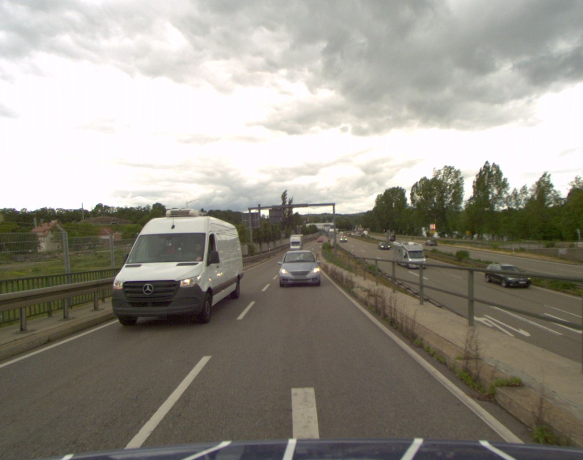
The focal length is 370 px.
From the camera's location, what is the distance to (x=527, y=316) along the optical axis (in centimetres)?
1995

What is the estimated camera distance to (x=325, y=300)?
11.6 meters

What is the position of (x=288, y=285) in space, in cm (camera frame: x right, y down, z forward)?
(-16, 236, 1556)

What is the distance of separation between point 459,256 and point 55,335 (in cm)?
4586

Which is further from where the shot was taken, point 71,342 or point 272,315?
point 272,315

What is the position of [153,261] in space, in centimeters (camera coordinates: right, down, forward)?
(-368, 86, 990)

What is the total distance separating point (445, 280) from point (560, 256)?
2666 centimetres

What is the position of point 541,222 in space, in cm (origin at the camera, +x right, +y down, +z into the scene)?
(5094, -128, 7613)

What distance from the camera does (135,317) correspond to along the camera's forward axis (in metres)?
7.45

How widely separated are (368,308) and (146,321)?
194 inches

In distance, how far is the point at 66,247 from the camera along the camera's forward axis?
10.1 meters

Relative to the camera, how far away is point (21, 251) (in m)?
8.43

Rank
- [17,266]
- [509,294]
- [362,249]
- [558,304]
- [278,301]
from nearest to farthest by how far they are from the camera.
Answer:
[17,266] → [278,301] → [558,304] → [509,294] → [362,249]

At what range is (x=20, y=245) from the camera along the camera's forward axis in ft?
27.6

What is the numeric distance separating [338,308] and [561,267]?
39988mm

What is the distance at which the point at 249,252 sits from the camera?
1712 inches

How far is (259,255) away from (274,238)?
24415mm

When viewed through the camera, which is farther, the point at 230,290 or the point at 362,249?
the point at 362,249

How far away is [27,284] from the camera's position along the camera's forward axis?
8.16m

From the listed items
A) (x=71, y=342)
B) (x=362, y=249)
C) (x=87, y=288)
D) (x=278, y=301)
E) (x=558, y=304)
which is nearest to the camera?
(x=71, y=342)

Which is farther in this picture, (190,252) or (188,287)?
(190,252)

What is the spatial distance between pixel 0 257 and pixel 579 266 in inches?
1924

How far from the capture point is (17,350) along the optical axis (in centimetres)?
626
